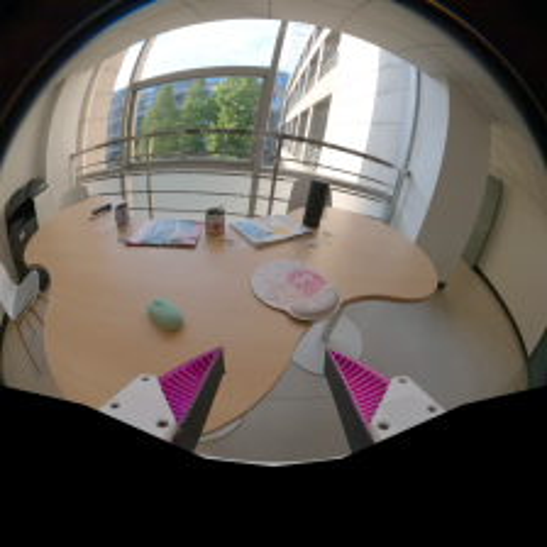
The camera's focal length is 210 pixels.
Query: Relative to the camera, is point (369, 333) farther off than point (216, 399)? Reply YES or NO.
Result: YES.
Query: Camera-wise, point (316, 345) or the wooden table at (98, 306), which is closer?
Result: Out of point (316, 345) and the wooden table at (98, 306), closest to the camera is the wooden table at (98, 306).
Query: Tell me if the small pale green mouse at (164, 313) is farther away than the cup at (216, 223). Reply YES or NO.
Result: NO.
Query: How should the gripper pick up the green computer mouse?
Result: It should grasp the mouse gently by its two sides and avoid pressing on the buttons.
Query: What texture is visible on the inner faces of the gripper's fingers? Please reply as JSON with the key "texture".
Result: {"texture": "ribbed"}
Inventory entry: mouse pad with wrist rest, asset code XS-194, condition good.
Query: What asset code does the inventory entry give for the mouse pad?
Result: The asset code given for the mouse pad is XS-194.
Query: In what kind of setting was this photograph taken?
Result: An indoor room with large windows
